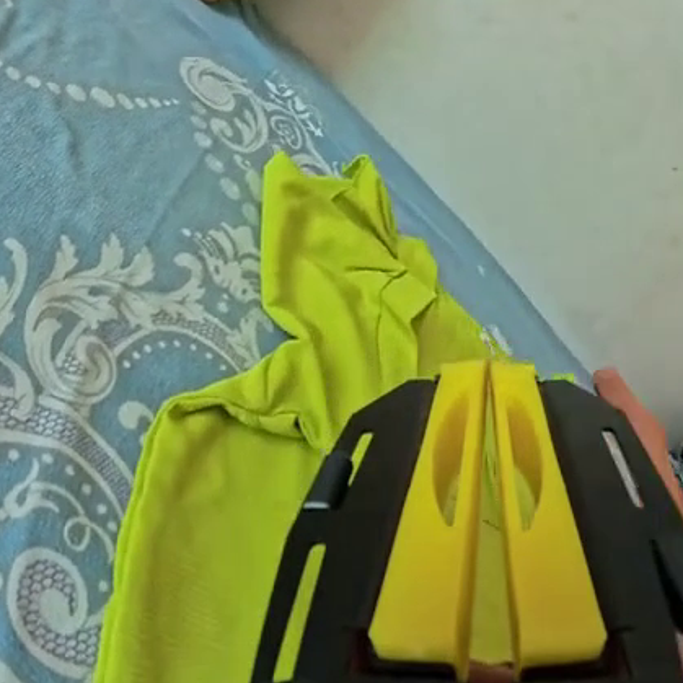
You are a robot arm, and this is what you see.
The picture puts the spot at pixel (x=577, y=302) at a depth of 42.0 inches.
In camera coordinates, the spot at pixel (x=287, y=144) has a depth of 19.6 inches.
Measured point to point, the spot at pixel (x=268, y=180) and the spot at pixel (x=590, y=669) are 15.6 inches apart.
